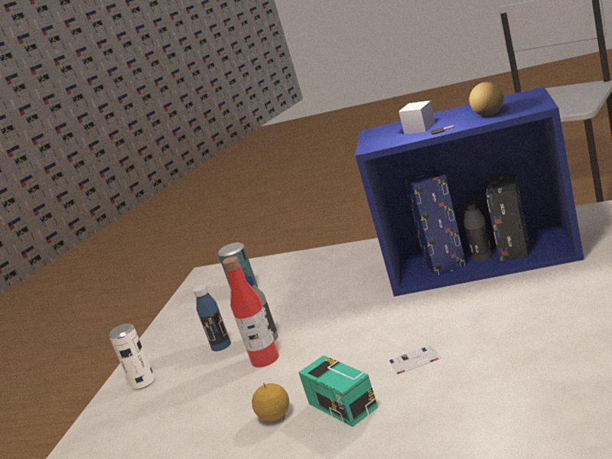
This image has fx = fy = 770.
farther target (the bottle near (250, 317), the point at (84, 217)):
the point at (84, 217)
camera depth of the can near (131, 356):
1.6 m
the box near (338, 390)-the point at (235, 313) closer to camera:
the box near (338, 390)
